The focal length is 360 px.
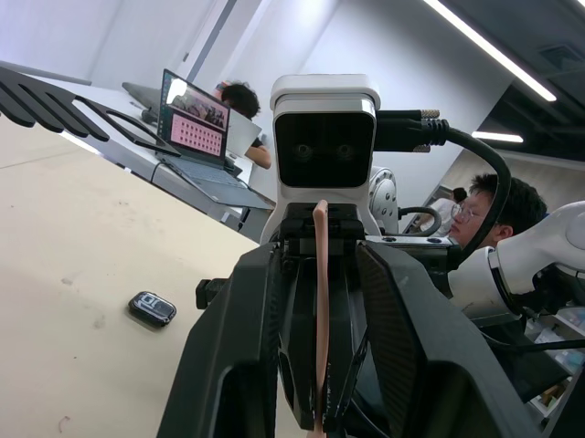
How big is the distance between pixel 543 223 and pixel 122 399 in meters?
0.321

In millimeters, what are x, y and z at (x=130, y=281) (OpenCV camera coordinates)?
(-154, 61, 344)

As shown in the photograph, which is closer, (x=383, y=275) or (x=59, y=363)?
(x=383, y=275)

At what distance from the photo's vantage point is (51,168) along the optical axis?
0.461 metres

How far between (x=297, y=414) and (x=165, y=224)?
1.528 feet

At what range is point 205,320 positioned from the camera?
0.221 feet

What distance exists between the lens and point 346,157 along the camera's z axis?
153 millimetres

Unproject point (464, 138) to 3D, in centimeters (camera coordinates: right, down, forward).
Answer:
(7.7, -3.5, 15.7)

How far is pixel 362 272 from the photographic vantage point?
3.61 inches

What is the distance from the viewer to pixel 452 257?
0.178 meters

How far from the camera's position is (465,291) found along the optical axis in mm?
291

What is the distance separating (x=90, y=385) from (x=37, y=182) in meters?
0.285

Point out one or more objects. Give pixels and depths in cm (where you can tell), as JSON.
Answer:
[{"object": "strap", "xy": [320, 302], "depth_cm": 10.5}, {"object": "open laptop", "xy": [196, 123]}]

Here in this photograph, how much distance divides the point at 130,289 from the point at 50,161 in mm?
261

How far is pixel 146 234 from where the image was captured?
45.8 centimetres

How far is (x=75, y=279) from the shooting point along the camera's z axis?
0.994ft

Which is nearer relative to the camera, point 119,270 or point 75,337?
point 75,337

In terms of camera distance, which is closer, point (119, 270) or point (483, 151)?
point (483, 151)
